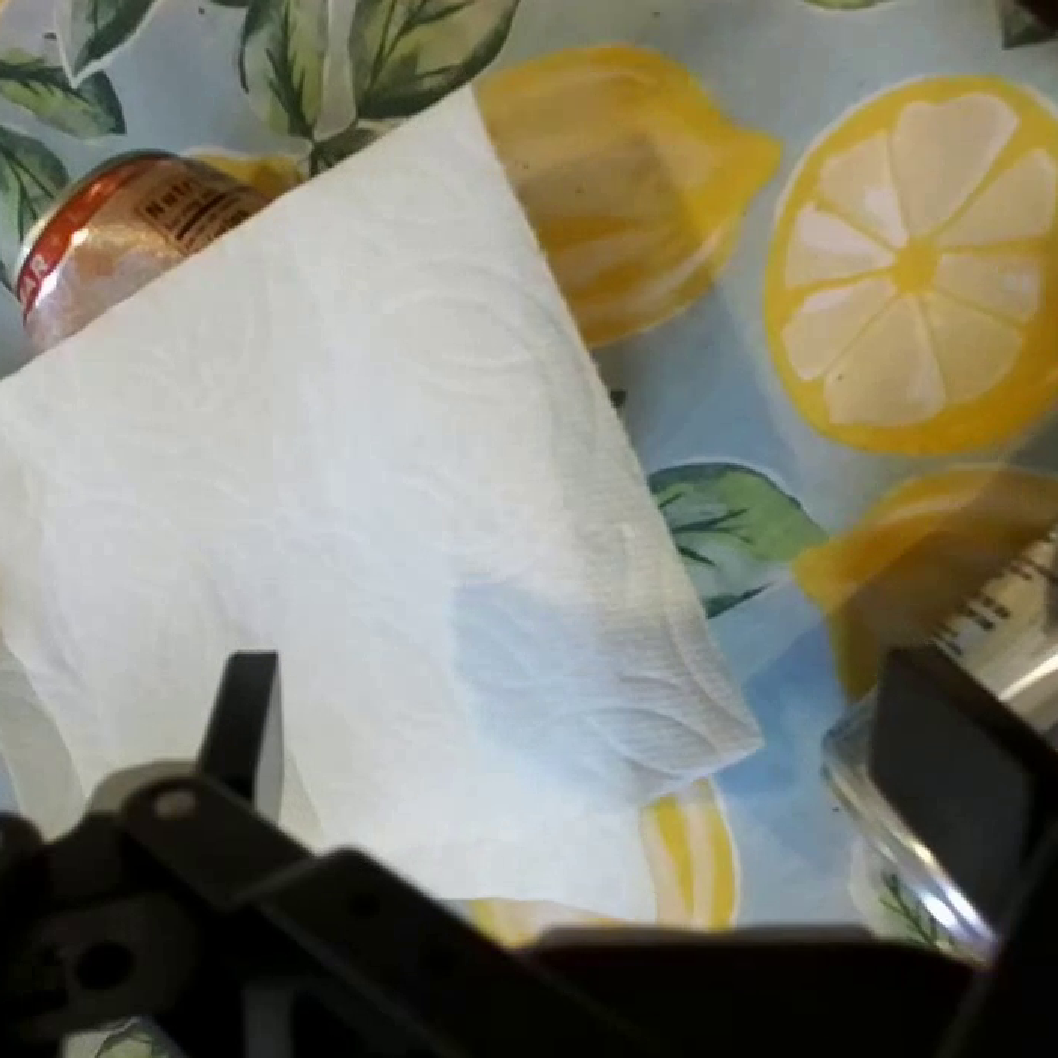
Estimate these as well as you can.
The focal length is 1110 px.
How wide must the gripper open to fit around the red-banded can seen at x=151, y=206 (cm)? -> 2.7
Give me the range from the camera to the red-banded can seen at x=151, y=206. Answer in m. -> 0.232
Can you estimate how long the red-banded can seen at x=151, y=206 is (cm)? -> 5.2
